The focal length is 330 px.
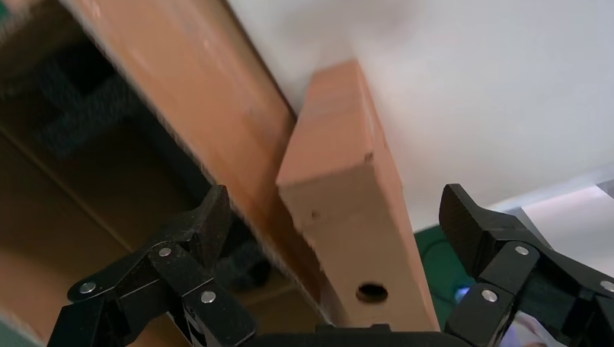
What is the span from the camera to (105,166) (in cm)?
47.8

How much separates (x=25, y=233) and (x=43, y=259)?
0.113ft

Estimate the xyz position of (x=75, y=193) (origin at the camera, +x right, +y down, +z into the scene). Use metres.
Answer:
(-0.299, 0.026, 0.427)

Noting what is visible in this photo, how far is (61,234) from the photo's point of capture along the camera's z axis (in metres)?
0.39

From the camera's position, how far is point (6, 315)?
1.033 ft

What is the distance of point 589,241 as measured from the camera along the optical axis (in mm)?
760

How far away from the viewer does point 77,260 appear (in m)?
0.39

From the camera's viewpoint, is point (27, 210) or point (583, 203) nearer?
point (27, 210)

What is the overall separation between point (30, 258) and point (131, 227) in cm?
13.4

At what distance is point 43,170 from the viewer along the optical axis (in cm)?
40.1

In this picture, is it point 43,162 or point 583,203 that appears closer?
point 43,162

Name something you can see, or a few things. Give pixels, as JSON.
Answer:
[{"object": "small box", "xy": [343, 187]}]

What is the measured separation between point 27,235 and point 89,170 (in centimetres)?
11.9

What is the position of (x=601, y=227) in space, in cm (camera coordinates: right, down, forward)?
(69.8, 12.9, 77.4)

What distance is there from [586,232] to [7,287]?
3.497ft

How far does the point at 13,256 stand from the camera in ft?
1.11

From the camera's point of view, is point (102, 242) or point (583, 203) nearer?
point (102, 242)

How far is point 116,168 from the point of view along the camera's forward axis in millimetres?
490
